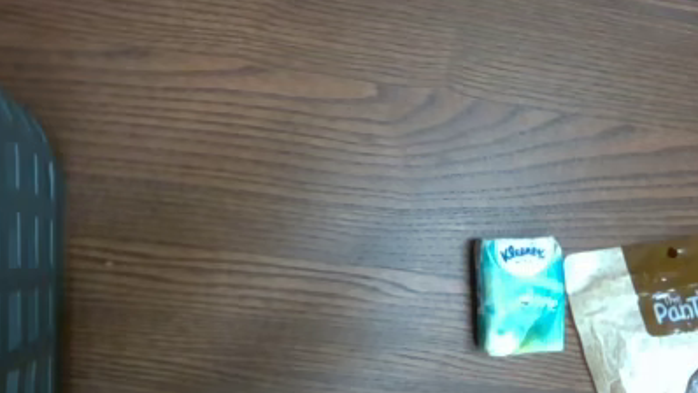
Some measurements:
distance from camera to the teal packet at [521, 292]?
A: 20.6 cm
B: 35.5 cm
C: 61.3 cm
-> B
Please check if the teal packet at [521, 292]'s width goes beyond 7 cm.
A: Yes
B: No
-> B
